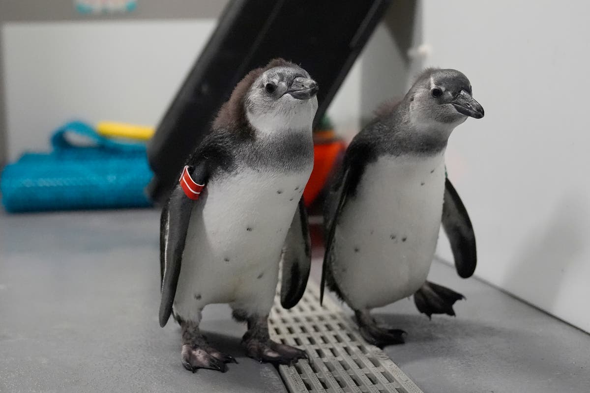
What's the penguin seen at (242, 216)'s width? Tell me briefly.
It measures about 17.8cm.
Estimate the camera's range to the penguin seen at (242, 216). Tell me briefly.
110.5cm, roughly.
The penguin seen at (242, 216) — how long is it? Tell me briefly.
It's 39.4cm long.
